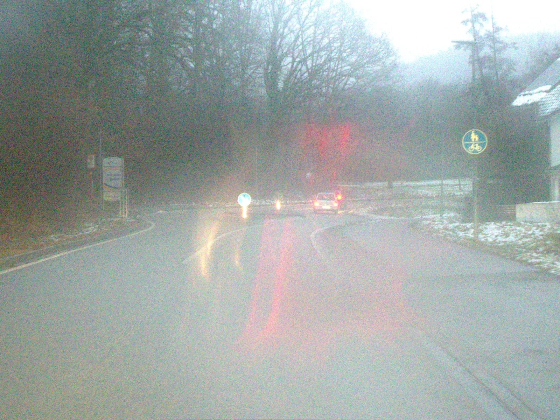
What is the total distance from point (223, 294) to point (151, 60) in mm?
36998

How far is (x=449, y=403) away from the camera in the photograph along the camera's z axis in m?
8.74

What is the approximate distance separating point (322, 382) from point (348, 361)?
0.86 meters

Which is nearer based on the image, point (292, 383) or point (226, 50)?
point (292, 383)

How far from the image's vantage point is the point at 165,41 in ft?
199

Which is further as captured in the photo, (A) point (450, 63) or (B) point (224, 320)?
(A) point (450, 63)

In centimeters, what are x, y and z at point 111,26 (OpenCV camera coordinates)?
(-742, -800, 5254)

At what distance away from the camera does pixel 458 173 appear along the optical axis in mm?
29303

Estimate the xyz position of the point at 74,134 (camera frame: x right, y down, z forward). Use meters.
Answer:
(-7.00, -2.55, 40.62)

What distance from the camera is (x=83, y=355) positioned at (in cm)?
1088

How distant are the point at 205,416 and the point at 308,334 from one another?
4.49 meters

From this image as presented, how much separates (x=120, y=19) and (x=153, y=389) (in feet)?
149

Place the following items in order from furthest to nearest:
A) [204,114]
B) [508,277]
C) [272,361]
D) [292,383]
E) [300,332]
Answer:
[204,114] → [508,277] → [300,332] → [272,361] → [292,383]

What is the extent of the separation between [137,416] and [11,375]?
2102 mm

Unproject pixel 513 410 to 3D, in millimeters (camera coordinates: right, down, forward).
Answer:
(1658, 1417, 8558)

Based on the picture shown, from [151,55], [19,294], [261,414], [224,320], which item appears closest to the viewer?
[261,414]

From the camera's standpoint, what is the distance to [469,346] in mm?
11921

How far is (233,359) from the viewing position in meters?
10.7

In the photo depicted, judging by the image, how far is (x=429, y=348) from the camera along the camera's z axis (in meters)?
11.7

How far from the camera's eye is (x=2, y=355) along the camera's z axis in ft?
35.2

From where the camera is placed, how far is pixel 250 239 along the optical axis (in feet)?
180

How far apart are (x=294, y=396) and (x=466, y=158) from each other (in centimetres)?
2106
